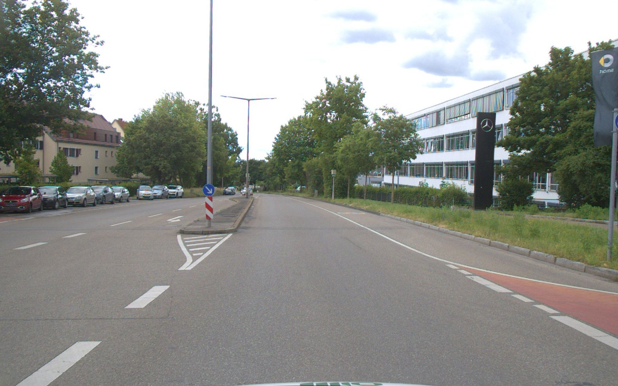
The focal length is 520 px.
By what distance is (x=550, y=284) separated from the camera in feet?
28.4

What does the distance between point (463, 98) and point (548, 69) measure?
115 ft

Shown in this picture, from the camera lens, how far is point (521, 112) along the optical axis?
108ft

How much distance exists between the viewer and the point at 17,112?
31032mm

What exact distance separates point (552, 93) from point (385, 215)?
48.6 feet

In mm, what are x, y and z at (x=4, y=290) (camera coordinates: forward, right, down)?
(7851, -4685, 1454)

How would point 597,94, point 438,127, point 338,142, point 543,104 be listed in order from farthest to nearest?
point 438,127 → point 338,142 → point 543,104 → point 597,94

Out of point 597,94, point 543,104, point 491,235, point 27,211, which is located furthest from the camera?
point 543,104

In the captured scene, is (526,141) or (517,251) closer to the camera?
(517,251)

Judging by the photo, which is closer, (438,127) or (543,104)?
(543,104)

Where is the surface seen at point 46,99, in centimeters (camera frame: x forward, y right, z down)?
(3030, -1559, -501)

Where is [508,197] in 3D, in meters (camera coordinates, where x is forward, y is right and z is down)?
(35.83, 13.42, 0.51)

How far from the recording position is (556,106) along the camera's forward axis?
32982 millimetres

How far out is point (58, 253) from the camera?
12139 millimetres

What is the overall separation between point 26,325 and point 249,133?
56.9 m

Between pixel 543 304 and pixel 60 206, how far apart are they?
3374cm

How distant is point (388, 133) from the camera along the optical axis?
3294cm

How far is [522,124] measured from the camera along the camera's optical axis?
32.4 meters

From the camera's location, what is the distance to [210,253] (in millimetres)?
12240

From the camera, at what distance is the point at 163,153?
71476 millimetres

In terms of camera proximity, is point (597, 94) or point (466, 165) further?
point (466, 165)

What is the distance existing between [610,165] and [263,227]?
60.5 ft

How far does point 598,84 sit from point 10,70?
3314 centimetres
